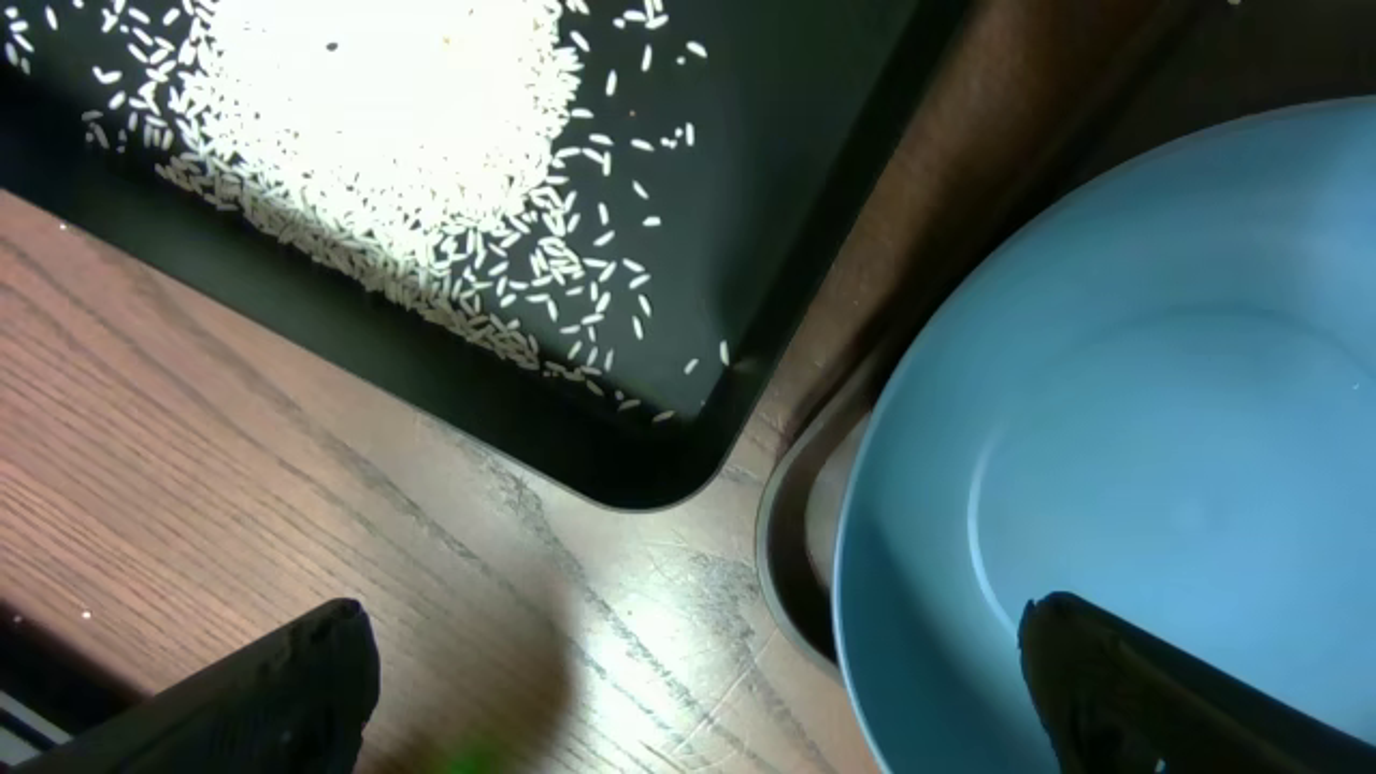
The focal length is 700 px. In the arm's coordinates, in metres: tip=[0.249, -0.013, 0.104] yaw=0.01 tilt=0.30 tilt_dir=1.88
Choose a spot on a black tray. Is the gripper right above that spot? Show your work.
Black tray: pixel (800, 95)
Spot straight below the gripper: (719, 468)
Gap right in the image ~ 0.018 m
Gap up in the image ~ 0.094 m
Image right, in the arm's axes = (cos(yaw), sin(yaw)) = (cos(0.01), sin(0.01)) = (1.000, 0.010)
Image up, in the arm's axes = (-sin(yaw), cos(yaw)) = (-0.010, 1.000)
Move = gap right * image right + gap up * image up = 0.018 * (1.000, 0.010) + 0.094 * (-0.010, 1.000) = (0.017, 0.094) m
New position = tip + move = (0.249, -0.013) + (0.017, 0.094) = (0.266, 0.081) m
Length of the move = sqrt(0.017**2 + 0.094**2) = 0.096 m
Lined up (within 0.02 m)? 0.096 >= 0.02, so no
